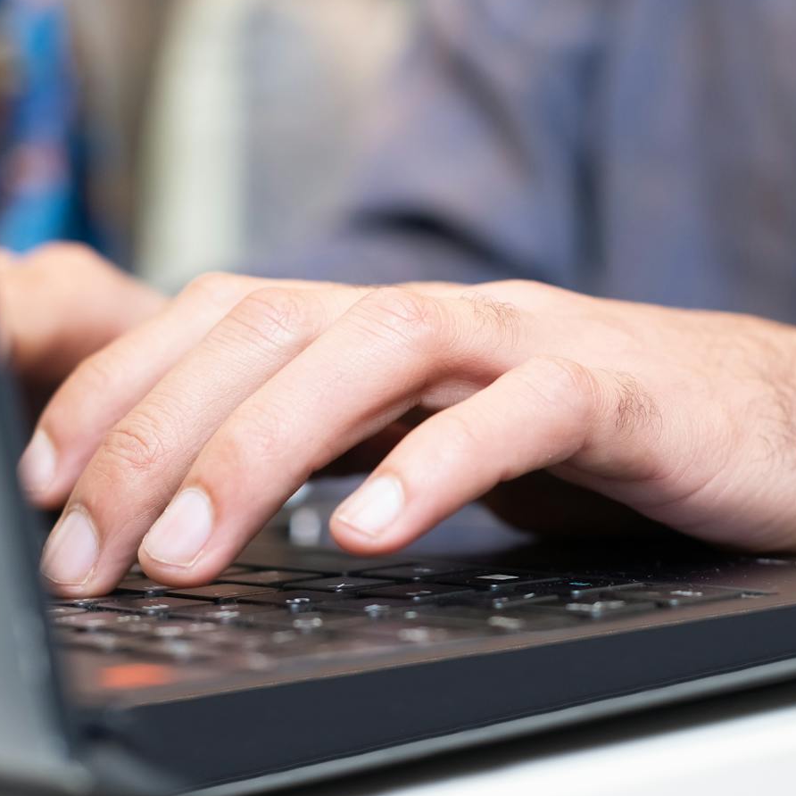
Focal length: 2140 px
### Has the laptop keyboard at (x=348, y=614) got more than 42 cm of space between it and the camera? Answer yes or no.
No.

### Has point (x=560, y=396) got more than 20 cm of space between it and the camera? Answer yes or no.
Yes.

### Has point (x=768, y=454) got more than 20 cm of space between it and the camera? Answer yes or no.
Yes.

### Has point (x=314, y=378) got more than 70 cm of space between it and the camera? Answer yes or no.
No.

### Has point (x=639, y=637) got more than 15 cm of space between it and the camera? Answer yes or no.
Yes.

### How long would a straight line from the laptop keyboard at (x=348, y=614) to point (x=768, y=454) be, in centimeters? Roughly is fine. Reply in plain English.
Point (x=768, y=454) lies at a distance from the laptop keyboard at (x=348, y=614) of about 9 cm.

